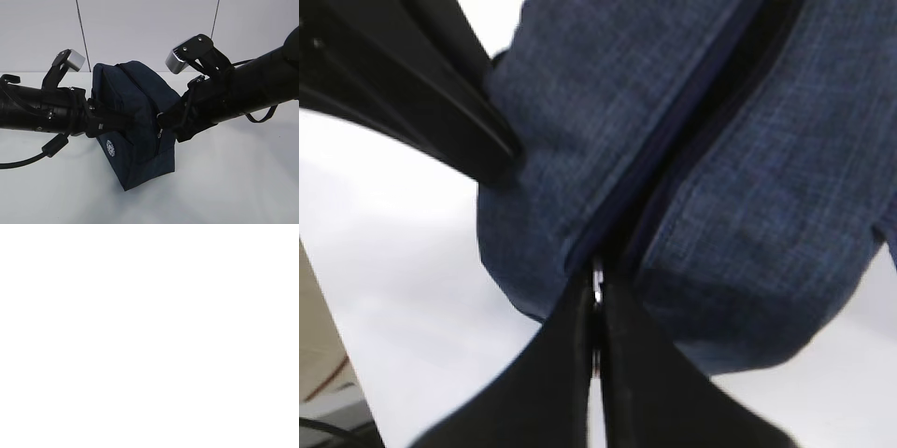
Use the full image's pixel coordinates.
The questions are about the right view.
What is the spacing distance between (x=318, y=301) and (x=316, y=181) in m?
0.936

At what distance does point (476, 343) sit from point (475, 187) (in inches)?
4.57

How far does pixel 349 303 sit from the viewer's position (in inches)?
13.03

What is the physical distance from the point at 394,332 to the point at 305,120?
0.210 m

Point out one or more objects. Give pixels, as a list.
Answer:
- bag [747,178]

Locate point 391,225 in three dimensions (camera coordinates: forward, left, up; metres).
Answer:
(0.350, 0.159, -0.014)

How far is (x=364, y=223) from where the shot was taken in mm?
353

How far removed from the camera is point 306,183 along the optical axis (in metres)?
0.374

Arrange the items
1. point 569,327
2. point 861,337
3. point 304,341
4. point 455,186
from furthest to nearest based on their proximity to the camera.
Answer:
point 304,341 > point 455,186 > point 861,337 > point 569,327

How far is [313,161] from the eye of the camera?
1.248 ft

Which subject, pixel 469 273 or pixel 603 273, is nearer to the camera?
pixel 603 273

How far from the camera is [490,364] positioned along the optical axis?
303mm

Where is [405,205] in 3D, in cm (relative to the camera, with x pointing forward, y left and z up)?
(35.5, 15.0, 0.1)

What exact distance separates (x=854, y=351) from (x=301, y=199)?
0.413 meters

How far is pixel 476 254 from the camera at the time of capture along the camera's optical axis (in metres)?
0.333

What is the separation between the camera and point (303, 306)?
45.17 inches

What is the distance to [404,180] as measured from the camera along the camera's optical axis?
0.362 metres

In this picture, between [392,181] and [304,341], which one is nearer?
[392,181]
